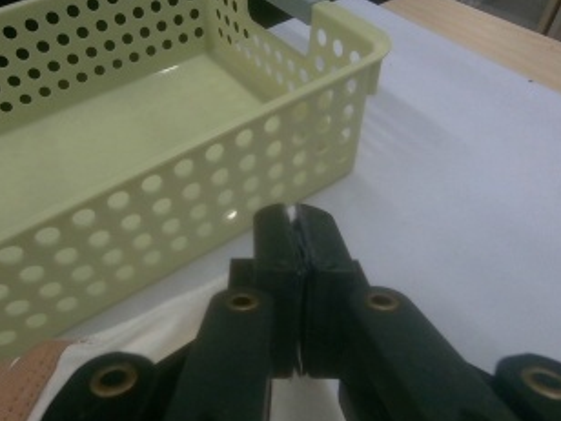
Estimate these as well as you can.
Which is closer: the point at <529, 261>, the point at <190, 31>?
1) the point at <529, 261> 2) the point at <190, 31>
1)

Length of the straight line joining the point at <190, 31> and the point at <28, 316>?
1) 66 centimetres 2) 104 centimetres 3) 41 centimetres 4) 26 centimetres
4)

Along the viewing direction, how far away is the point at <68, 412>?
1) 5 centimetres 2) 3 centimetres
1)

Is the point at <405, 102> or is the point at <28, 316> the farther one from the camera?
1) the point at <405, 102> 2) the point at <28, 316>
1)

